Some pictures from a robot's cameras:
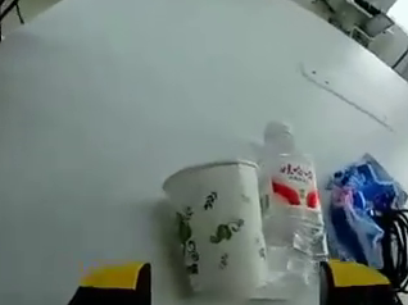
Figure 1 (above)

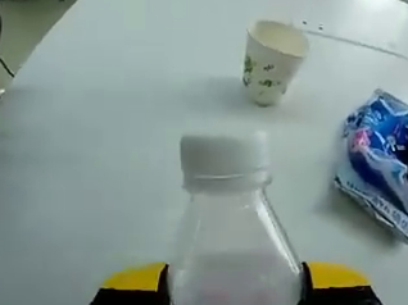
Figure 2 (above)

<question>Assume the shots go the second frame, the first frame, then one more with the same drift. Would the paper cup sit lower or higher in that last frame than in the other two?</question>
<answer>lower</answer>
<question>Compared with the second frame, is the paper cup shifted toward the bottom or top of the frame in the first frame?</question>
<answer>bottom</answer>
